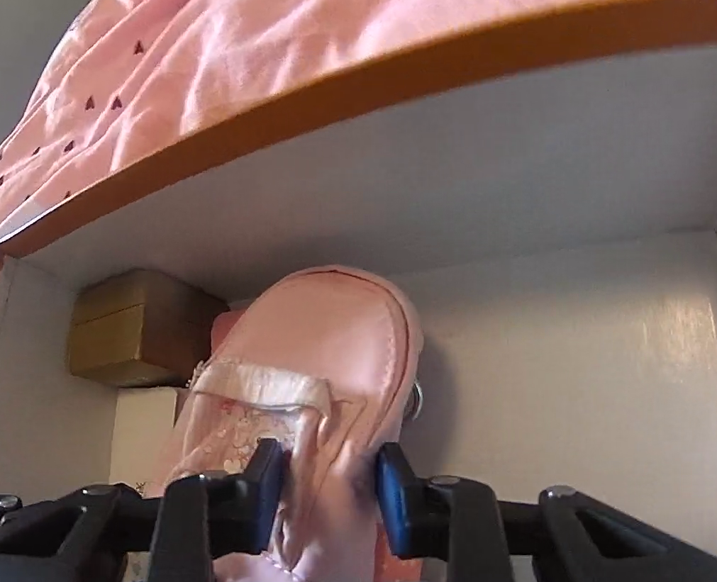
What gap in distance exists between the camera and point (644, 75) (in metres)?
0.103

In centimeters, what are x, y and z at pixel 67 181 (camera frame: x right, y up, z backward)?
(-22.6, 9.0, -36.5)

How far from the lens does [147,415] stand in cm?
23.1

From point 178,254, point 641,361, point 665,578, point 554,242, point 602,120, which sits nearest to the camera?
point 665,578

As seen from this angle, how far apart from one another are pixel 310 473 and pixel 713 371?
5.34 inches

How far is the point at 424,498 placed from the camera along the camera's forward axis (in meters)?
0.096

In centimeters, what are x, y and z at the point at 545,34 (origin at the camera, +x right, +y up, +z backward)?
(4.0, 5.5, -9.8)

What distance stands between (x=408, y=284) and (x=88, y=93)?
38.2 centimetres

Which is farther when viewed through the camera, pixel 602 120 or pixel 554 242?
pixel 554 242

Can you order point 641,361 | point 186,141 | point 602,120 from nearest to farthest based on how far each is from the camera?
point 602,120 → point 186,141 → point 641,361

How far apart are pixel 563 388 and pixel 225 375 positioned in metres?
0.115

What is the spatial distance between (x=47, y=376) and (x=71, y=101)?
318 mm

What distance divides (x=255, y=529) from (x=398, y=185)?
10.6 cm

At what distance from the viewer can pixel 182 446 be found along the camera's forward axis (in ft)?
0.516

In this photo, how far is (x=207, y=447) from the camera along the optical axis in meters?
0.153

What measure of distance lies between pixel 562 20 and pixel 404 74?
0.039 m

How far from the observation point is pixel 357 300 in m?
0.156

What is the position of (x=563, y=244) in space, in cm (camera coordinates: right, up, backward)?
(7.6, 1.8, -18.6)

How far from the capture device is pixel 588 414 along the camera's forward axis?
16.8 centimetres

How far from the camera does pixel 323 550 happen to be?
122 mm

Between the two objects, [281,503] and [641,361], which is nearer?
[281,503]

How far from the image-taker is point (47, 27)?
1132 mm

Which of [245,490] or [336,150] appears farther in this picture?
[336,150]
